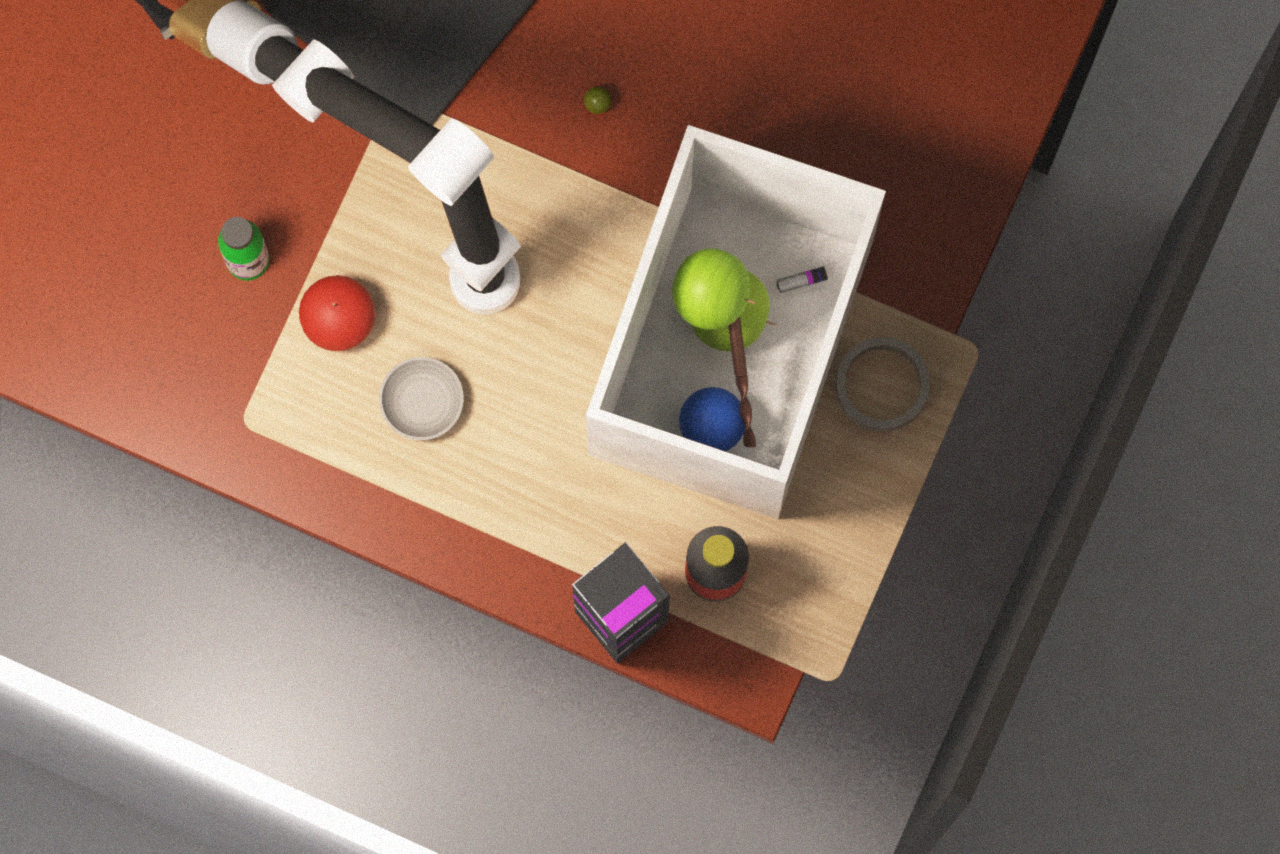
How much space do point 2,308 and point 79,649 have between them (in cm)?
91.4

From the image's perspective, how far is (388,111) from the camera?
403.3 centimetres

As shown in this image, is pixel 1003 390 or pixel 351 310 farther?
pixel 1003 390

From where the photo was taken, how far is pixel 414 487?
4.365 metres

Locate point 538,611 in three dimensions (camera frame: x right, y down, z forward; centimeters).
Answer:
(-10.1, 18.3, 434.6)

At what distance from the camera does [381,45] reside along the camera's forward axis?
174.50 inches

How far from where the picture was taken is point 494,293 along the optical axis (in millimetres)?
4365

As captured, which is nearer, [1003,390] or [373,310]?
[373,310]

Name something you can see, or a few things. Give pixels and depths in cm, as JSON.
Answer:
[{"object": "ball", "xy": [712, 418], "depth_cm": 430.8}]

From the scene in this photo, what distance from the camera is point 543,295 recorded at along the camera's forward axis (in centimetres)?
440.0

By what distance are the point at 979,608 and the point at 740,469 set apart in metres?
1.142

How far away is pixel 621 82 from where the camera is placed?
14.575ft

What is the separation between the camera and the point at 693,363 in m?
4.385

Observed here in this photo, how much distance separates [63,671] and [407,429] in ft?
3.329

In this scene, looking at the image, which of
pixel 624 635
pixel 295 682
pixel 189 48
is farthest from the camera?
pixel 295 682

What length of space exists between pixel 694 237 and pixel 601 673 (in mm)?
955

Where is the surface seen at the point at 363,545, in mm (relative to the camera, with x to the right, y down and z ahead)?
(-275, 118, 4358)

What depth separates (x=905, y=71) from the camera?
4.445 metres
